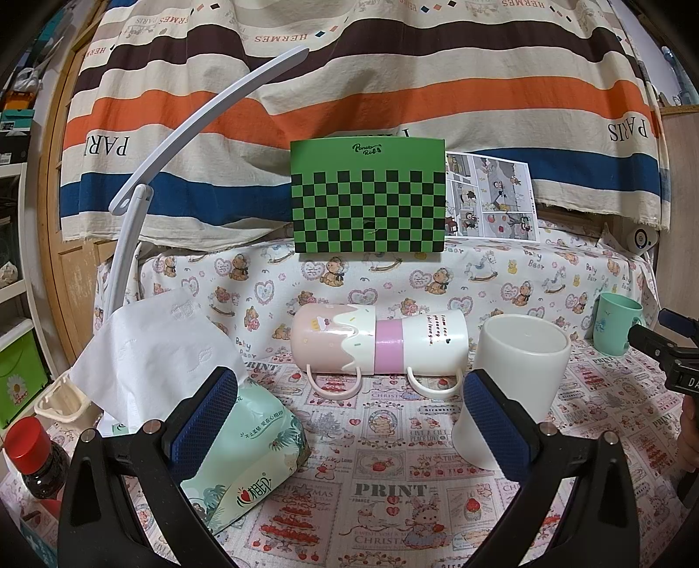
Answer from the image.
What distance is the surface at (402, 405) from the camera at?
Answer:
25.5 centimetres
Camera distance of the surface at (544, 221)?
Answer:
39.7 centimetres
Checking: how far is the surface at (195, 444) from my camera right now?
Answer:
6.7 centimetres
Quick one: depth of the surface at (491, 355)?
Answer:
15.8 centimetres
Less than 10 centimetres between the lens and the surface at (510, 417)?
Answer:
Yes
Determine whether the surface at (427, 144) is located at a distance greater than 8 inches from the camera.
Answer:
Yes
